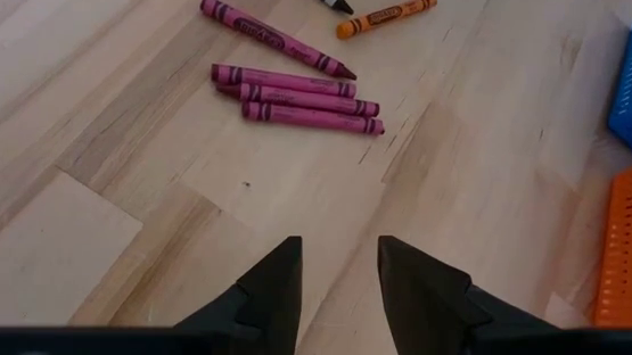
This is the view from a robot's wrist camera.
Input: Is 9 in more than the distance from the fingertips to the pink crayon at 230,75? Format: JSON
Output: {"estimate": true}
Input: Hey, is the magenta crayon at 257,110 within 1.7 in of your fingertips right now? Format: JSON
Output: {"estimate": false}
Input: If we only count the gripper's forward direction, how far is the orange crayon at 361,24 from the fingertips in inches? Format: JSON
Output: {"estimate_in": 5.8}
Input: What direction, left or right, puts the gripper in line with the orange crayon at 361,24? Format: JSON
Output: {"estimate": "right"}
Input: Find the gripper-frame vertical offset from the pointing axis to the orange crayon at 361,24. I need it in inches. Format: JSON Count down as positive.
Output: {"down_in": -3.0}
